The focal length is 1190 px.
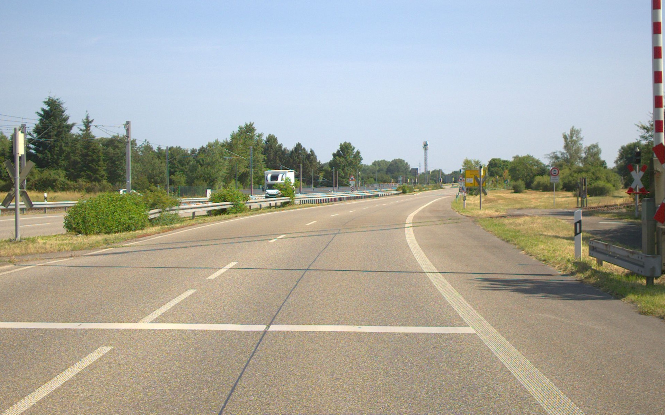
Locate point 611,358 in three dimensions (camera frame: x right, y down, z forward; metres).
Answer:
(2.53, 1.39, 10.68)

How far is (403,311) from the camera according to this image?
1434cm

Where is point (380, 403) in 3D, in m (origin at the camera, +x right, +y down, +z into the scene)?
(0.35, 1.40, 8.37)

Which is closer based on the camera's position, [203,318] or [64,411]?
[64,411]

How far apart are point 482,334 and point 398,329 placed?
0.94m

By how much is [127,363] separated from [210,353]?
35.7 inches

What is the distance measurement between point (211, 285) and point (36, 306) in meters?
3.56

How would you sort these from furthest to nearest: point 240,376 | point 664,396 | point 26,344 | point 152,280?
point 152,280
point 26,344
point 240,376
point 664,396

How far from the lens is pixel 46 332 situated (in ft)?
39.9

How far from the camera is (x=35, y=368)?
9.87 meters

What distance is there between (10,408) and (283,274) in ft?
39.3

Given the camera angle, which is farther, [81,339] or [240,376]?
[81,339]

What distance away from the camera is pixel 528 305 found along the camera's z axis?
49.7 feet

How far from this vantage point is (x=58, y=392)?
8.69 m

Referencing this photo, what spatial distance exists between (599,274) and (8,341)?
10492 mm

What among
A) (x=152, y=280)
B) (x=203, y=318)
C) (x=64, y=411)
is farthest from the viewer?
(x=152, y=280)

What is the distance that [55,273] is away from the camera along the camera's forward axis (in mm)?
19791

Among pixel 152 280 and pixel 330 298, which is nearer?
pixel 330 298

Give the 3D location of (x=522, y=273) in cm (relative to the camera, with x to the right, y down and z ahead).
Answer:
(332, 119, 2045)

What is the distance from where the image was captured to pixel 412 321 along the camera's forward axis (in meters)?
13.4

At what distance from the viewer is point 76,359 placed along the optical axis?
10308 mm

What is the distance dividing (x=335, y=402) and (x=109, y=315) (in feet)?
19.3

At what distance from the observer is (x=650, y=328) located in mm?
12900
